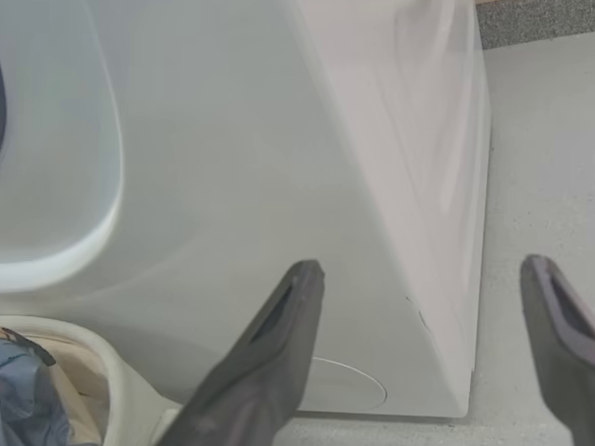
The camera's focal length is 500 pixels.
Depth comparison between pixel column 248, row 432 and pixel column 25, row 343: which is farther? Pixel column 25, row 343, it's more distant.
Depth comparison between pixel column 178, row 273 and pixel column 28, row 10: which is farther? Pixel column 178, row 273, it's more distant.
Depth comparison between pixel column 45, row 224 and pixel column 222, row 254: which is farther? Pixel column 45, row 224, it's more distant.
